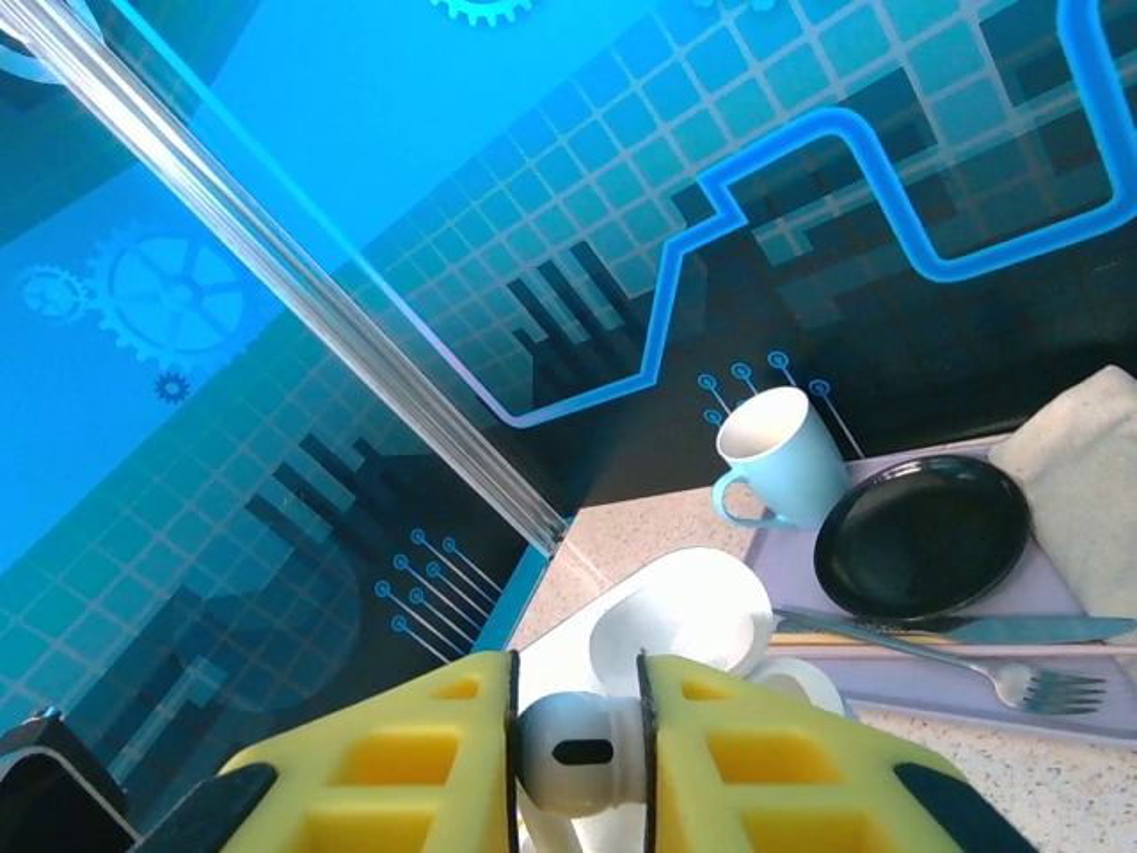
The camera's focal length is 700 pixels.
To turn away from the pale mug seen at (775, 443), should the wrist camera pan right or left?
left
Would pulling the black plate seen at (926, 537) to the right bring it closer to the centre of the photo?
no
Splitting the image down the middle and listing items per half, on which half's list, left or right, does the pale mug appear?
right
